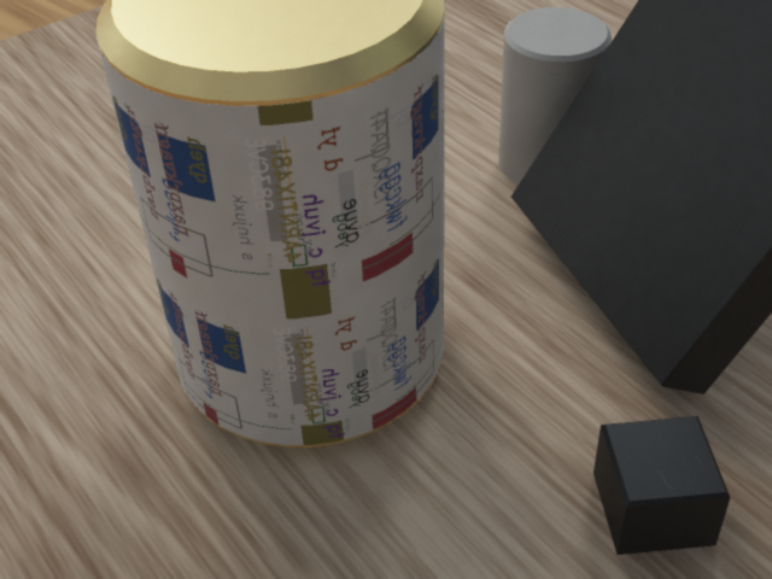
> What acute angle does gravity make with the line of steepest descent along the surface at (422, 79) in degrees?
0
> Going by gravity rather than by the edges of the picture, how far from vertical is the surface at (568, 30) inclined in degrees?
90
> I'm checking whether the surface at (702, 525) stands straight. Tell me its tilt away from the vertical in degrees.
0
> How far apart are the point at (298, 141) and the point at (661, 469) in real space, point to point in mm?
110
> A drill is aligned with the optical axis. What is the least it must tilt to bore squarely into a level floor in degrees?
48
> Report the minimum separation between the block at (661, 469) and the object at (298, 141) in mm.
48
